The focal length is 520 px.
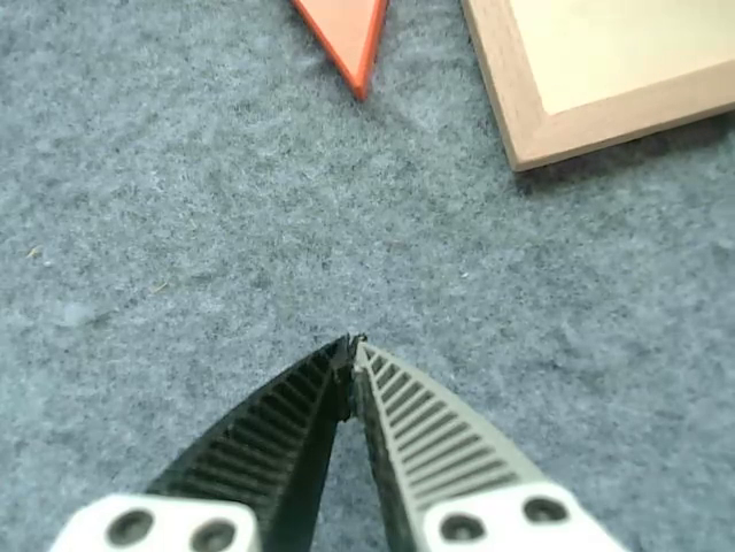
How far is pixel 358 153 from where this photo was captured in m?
0.14

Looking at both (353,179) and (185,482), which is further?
(353,179)

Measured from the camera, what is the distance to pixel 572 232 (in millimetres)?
127

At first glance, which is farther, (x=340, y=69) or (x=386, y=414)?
(x=340, y=69)

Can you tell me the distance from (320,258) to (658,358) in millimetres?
84

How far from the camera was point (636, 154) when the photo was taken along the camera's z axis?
12.7 cm

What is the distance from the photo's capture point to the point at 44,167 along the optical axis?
149mm

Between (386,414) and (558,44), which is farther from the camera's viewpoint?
(558,44)

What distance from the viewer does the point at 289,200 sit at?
0.453 feet

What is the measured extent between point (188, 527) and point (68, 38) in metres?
0.14

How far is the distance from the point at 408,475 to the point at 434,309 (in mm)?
52

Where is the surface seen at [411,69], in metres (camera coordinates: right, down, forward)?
(0.012, -0.055, 0.137)

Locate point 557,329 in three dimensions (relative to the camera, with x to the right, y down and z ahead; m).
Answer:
(0.046, 0.012, 0.124)

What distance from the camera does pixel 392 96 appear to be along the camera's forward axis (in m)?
0.14

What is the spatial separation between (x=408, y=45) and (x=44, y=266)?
0.384 feet

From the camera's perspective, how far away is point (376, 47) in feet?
0.45

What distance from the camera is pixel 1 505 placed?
0.14 meters

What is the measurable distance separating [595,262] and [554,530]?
0.07 metres

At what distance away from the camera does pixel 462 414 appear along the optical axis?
96 mm

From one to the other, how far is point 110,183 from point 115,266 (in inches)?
0.92

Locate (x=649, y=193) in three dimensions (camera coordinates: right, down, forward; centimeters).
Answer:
(6.9, -2.0, 12.6)
